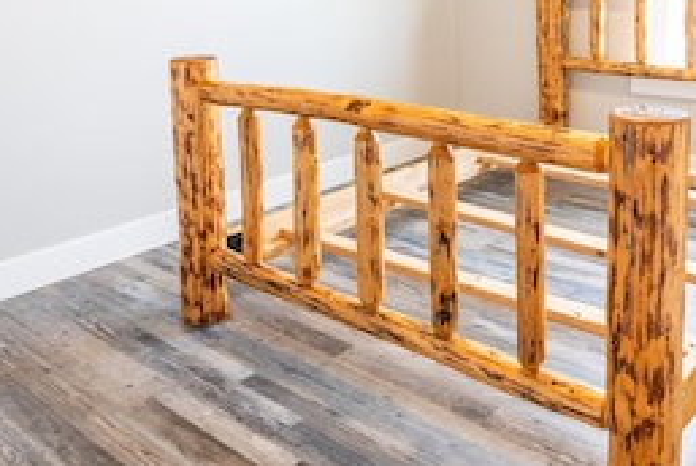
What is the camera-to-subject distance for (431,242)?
6.69 ft

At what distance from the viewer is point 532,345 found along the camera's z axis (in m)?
1.88

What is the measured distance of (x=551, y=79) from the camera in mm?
4384

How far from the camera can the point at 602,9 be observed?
167 inches

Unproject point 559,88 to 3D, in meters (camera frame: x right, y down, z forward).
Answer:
(1.10, -0.75, 4.39)

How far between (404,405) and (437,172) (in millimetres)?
691

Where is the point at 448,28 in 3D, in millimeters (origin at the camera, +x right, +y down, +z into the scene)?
(580, -1162, 4880)

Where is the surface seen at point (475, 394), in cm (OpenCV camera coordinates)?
(35, 43, 234)

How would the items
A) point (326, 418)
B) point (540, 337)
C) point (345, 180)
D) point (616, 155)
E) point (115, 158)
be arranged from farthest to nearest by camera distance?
point (345, 180)
point (115, 158)
point (326, 418)
point (540, 337)
point (616, 155)

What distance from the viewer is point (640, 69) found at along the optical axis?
160 inches

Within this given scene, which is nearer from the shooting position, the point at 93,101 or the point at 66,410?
the point at 66,410

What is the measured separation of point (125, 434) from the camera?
2.30 metres

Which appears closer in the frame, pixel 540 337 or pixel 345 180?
pixel 540 337

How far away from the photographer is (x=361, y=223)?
2.23m

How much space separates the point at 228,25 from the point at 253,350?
168 centimetres

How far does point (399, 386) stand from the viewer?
2426 millimetres

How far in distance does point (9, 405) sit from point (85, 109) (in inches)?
51.7

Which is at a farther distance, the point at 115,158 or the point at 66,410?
the point at 115,158

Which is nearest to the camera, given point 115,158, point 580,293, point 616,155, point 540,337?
point 616,155

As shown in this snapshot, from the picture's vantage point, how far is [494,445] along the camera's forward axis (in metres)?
2.11

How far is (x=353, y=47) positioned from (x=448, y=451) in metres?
2.69

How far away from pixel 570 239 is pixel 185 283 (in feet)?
4.24

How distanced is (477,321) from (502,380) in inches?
33.6
